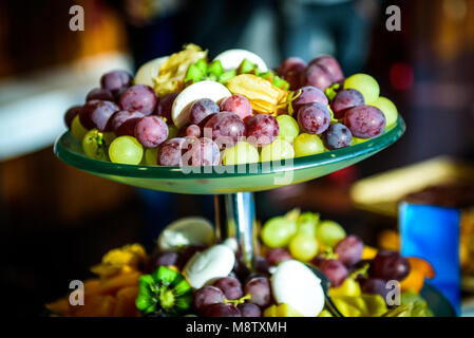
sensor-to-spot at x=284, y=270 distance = 553 mm.
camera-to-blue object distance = 684 mm.
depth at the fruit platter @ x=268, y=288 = 556 mm.
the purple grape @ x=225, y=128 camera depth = 505 mm.
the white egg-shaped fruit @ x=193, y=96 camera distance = 536 mm.
